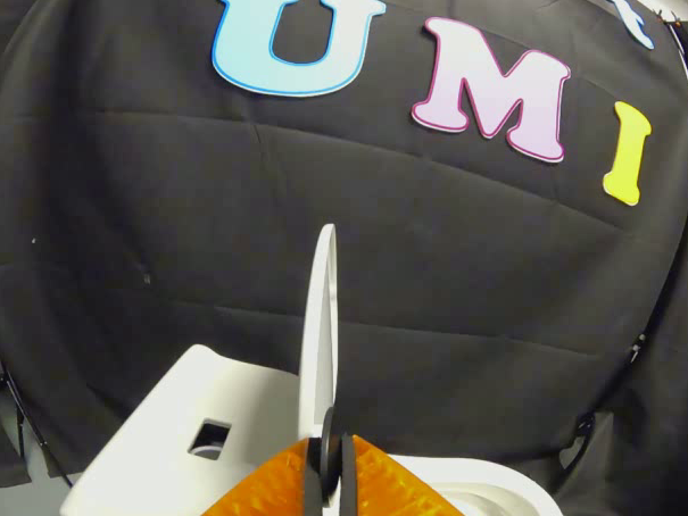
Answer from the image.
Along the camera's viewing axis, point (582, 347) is 86.2 cm out.
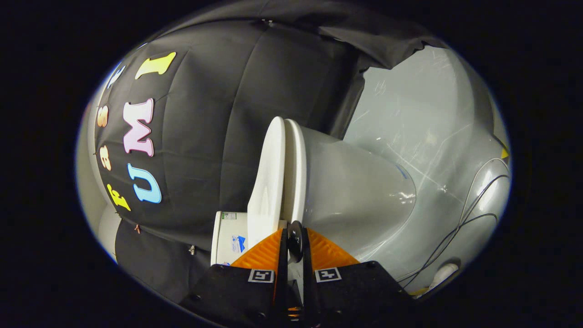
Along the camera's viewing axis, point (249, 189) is 81.6 cm out.
